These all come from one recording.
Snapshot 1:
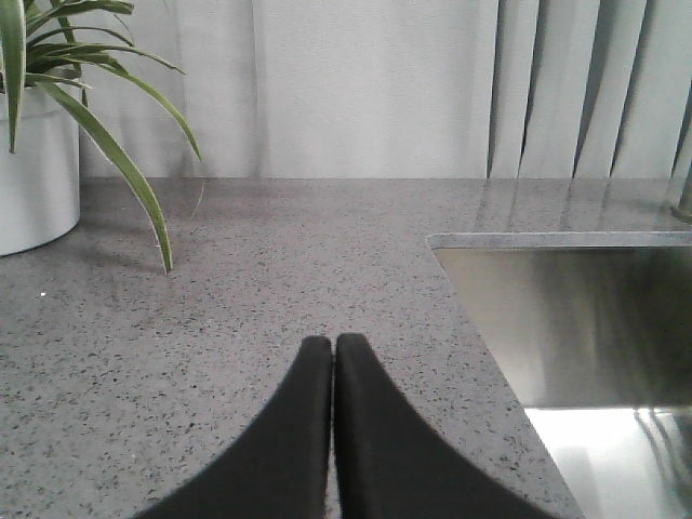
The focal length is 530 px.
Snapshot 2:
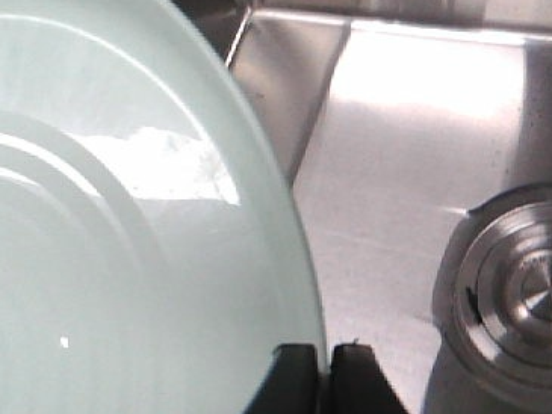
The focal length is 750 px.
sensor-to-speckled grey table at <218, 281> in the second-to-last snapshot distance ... 41cm
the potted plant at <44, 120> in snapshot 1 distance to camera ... 45cm
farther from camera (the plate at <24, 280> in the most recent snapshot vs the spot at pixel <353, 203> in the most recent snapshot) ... the spot at pixel <353, 203> in the most recent snapshot
